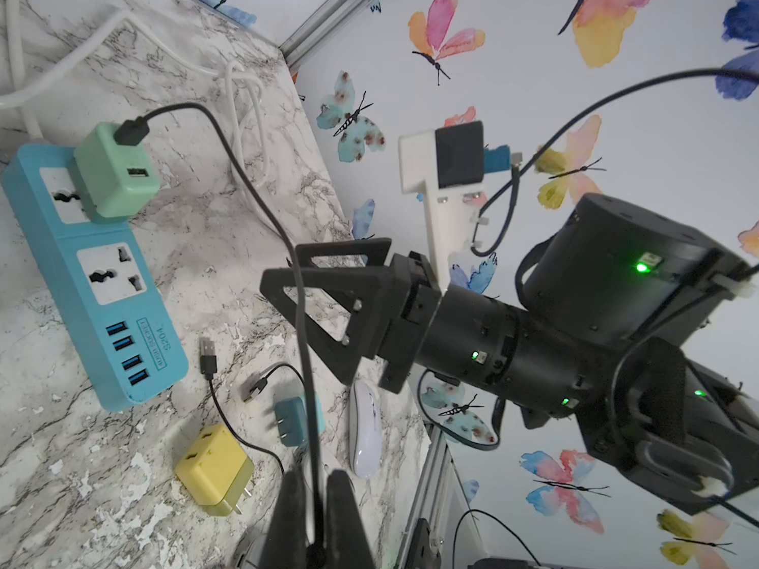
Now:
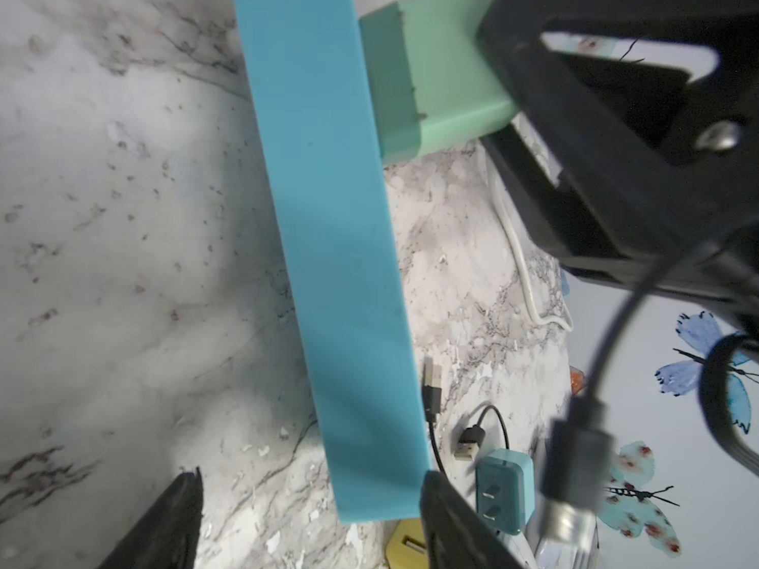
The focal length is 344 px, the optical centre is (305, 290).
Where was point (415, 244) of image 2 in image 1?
[176, 263]
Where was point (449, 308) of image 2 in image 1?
[223, 301]
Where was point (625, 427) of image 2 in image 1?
hidden
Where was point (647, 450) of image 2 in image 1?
hidden
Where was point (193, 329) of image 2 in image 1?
out of view
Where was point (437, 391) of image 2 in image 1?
[214, 357]
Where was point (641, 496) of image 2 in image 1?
[463, 409]
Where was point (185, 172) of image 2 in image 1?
out of view
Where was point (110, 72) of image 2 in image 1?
out of view
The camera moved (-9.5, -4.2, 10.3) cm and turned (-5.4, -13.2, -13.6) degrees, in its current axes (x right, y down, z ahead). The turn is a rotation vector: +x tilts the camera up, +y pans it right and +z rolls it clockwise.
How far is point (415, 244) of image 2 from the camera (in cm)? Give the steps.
Same point in image 1: (176, 263)
Lens distortion: small
Without the rotation = (176, 263) rotated by (5.4, 13.2, 13.6) degrees = (272, 213)
Parallax in x = 272 − 415 = -143 px
Pixels from centre = 272 − 305 = -33 px
Depth = (focal length × move right − pixels from centre × move ahead) ÷ parallax = (344 × (-9.5) − (-33) × 10.3) ÷ (-143) = (-3268 − (-339.9)) ÷ (-143) = -2928.1 ÷ (-143) = 20.5 cm
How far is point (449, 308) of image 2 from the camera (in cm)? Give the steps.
Same point in image 1: (223, 301)
Lens distortion: small
Without the rotation = (223, 301) rotated by (5.4, 13.2, 13.6) degrees = (306, 259)
Parallax in x = 306 − 449 = -143 px
Pixels from centre = 306 − 305 = 1 px
Depth = (focal length × move right − pixels from centre × move ahead) ÷ parallax = (344 × (-9.5) − 1 × 10.3) ÷ (-143) = (-3268 − 10.3) ÷ (-143) = -3278.3 ÷ (-143) = 22.9 cm
